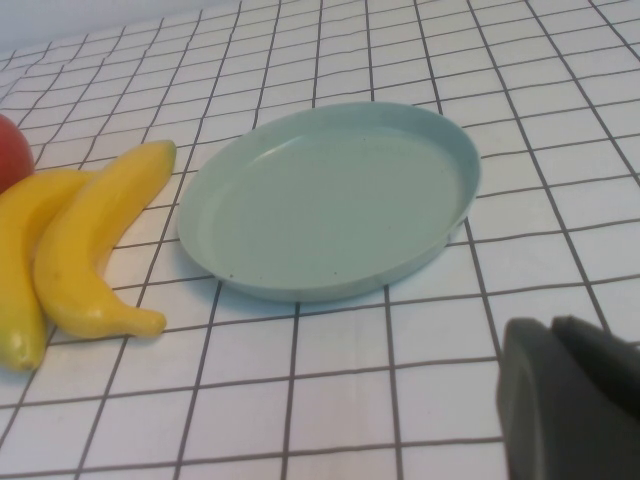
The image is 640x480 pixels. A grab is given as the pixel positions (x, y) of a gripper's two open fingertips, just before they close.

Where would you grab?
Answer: [[411, 217], [505, 227]]

